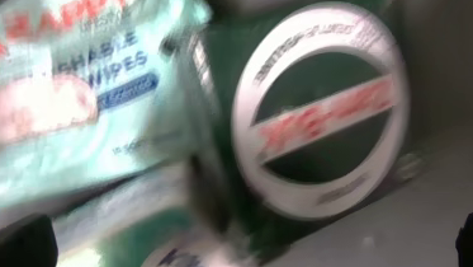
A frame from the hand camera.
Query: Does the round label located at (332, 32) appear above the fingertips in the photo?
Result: yes
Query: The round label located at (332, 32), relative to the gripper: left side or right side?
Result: right
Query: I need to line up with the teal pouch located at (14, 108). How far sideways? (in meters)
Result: 0.064 m to the left
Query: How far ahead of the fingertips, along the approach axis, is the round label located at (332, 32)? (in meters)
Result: ~0.036 m
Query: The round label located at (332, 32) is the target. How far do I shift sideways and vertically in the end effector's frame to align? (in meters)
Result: 0.023 m to the right, then 0.037 m up
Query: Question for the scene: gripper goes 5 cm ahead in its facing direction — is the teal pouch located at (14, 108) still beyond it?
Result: no
